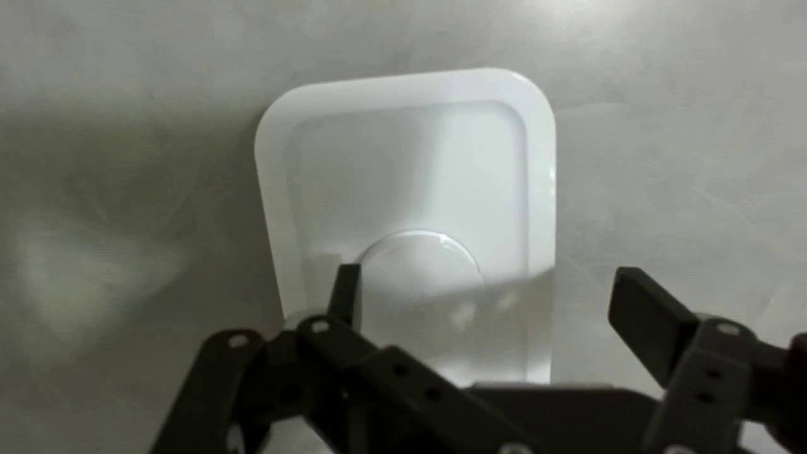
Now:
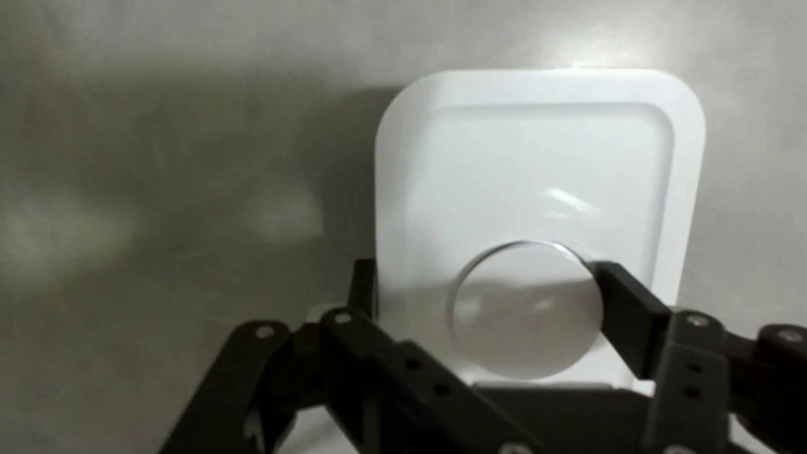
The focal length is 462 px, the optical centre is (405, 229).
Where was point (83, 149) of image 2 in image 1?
[28, 222]
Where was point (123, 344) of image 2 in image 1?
[139, 382]
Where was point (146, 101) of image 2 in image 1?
[63, 159]
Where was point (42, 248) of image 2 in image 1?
[34, 320]
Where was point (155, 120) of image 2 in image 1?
[78, 174]
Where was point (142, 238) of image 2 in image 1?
[114, 284]
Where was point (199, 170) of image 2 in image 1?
[137, 207]
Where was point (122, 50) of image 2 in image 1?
[21, 119]
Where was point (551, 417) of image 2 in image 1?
on the gripper
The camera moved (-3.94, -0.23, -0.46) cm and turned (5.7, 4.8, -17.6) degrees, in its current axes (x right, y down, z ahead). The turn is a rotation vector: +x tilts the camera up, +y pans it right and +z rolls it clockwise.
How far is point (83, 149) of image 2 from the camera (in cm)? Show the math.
Match in image 1: (28, 222)
Lens distortion: small
Without the rotation = (28, 222) rotated by (-5.7, -4.8, 17.6) degrees = (-22, 141)
Disparity in x = -22 - 83 = -105 px
Pixels from centre = -22 - 405 = -427 px
Depth = (focal length * move right - pixels from centre * move ahead) / disparity = (462 * (-3.94) - (-427) * (-0.46)) / (-105) = (-1820.28 - 196.42) / (-105) = -2016.7 / (-105) = 19.2 cm
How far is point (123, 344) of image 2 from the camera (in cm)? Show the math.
Match in image 1: (139, 382)
Lens distortion: small
Without the rotation = (139, 382) rotated by (-5.7, -4.8, 17.6) degrees = (31, 341)
Disparity in x = 31 - 123 = -92 px
Pixels from centre = 31 - 405 = -374 px
Depth = (focal length * move right - pixels from centre * move ahead) / disparity = (462 * (-3.94) - (-374) * (-0.46)) / (-92) = (-1820.28 - 172.04) / (-92) = -1992.32 / (-92) = 21.7 cm
